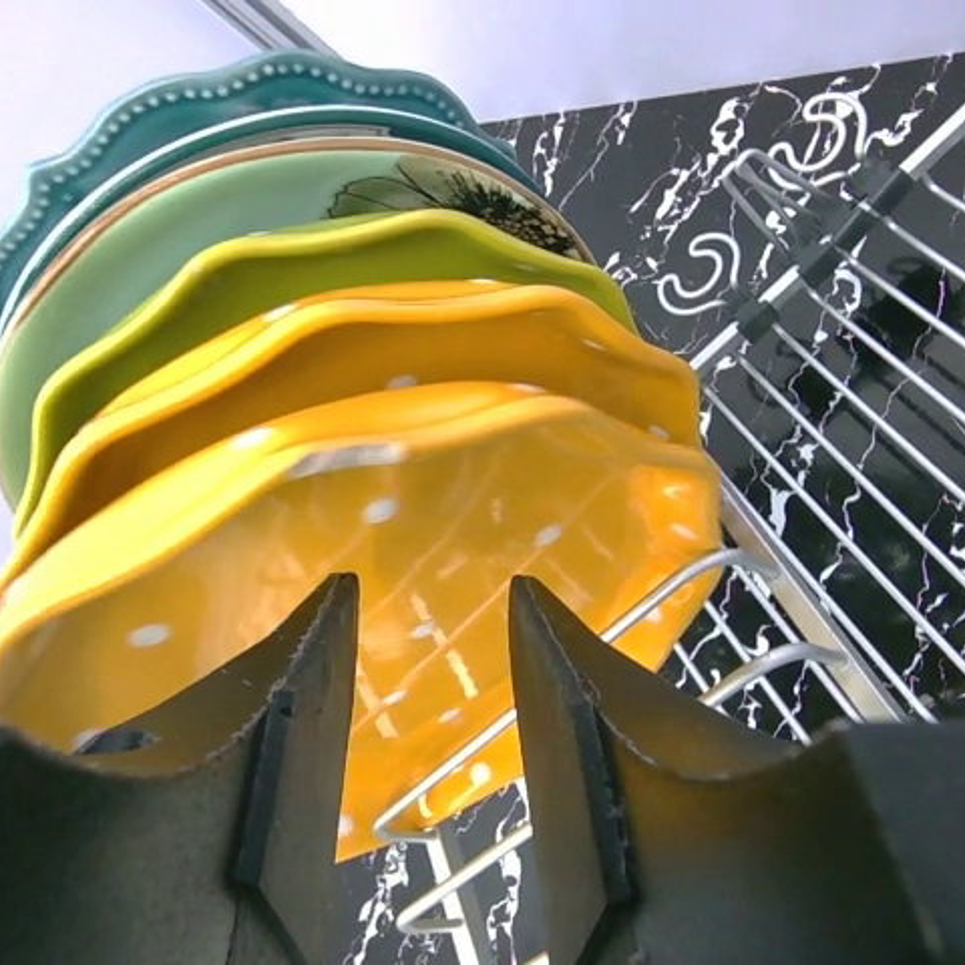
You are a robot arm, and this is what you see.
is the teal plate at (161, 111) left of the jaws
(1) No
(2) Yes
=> 2
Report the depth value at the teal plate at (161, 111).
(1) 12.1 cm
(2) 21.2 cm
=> 2
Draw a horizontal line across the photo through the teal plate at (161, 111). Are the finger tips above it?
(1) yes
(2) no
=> 2
